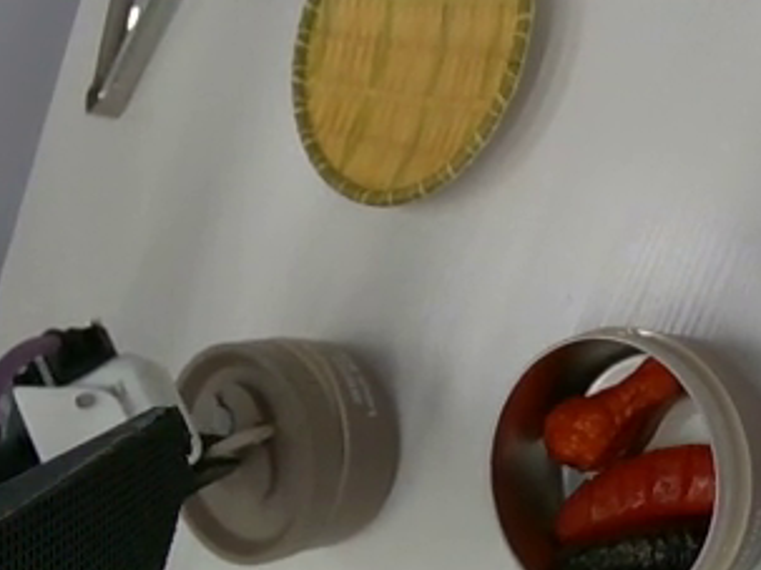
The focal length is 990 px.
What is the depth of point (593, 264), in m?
0.458
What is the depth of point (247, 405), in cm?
49.9
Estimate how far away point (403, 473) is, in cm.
52.6
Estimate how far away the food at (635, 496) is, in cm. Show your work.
True size ~ 3.0 cm
Edge pixels: (627, 458), (643, 532)
Size in the image = sqrt((643 - 627)**2 + (532 - 458)**2) = 76 px
Distance = focal length * true size / size in the image = 990 * 3.0 / 76 = 39.1 cm
